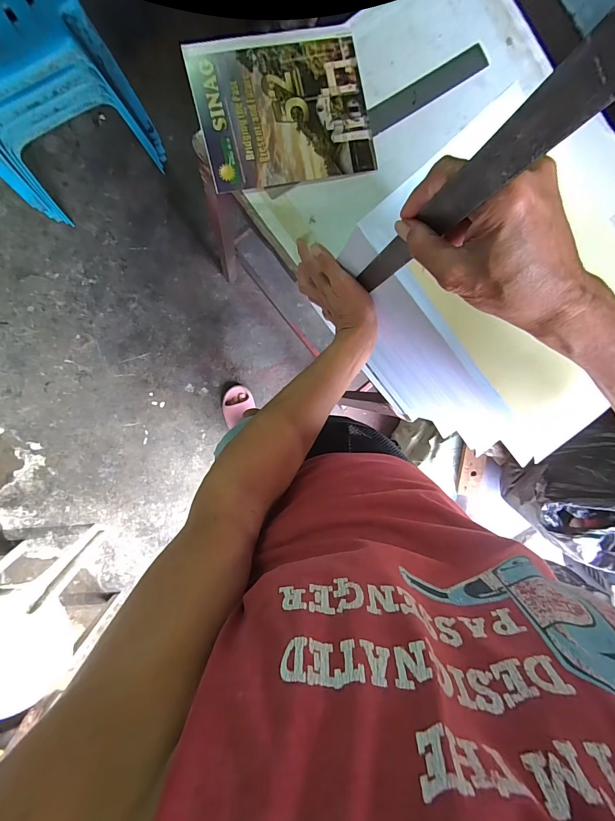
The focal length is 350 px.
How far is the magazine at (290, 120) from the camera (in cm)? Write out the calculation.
Edges: (197, 119), (362, 88)
True size ≈ 27.8 cm
Size in pixels = √((362 - 197)² + (119 - 88)²) = 168 px
Depth = focal length · true size / size in pixels = 350 · 27.8 / 168 = 57.9 cm
